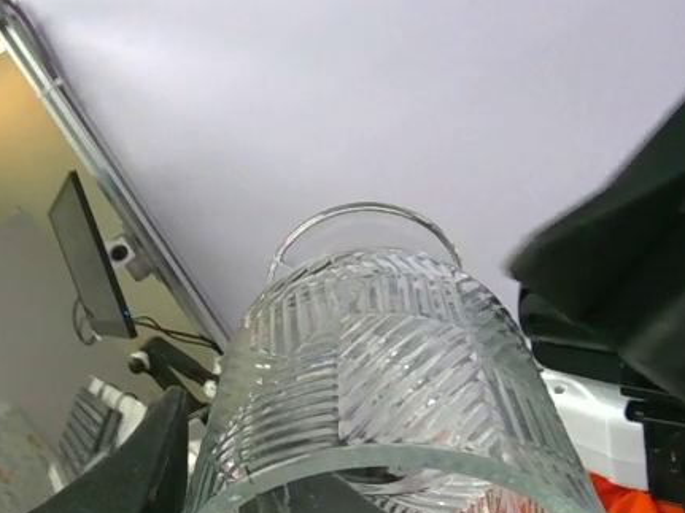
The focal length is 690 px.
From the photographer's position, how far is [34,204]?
2984mm

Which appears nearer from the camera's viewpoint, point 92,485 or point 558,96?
point 92,485

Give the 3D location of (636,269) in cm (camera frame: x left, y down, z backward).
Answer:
(-9.7, 0.5, -25.2)

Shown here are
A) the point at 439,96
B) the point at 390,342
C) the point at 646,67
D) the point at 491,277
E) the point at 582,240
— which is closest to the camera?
the point at 390,342

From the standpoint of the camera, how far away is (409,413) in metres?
0.101

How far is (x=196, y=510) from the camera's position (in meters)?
0.094

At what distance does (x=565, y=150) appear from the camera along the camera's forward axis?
0.747m

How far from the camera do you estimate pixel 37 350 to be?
2393 millimetres

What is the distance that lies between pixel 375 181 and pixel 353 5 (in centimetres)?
18.9

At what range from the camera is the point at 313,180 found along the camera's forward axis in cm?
83.3

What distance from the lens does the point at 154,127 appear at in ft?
2.844

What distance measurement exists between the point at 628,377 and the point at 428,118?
461mm

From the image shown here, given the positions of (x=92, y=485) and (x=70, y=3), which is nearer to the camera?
(x=92, y=485)

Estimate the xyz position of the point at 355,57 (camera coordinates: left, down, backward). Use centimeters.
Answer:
(-0.9, -21.1, -76.7)

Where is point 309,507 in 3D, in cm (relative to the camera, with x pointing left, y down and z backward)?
(0.4, 3.0, -8.1)

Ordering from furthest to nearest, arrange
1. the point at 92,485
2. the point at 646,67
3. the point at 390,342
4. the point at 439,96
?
the point at 439,96 > the point at 646,67 > the point at 390,342 > the point at 92,485

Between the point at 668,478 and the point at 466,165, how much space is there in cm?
46.4

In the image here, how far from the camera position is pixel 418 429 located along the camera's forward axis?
9.9 centimetres

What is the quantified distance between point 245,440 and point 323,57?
720 millimetres

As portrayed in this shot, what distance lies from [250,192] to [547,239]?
683mm

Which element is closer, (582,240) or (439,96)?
(582,240)

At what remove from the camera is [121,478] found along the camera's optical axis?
85 mm

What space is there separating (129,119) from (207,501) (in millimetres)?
849
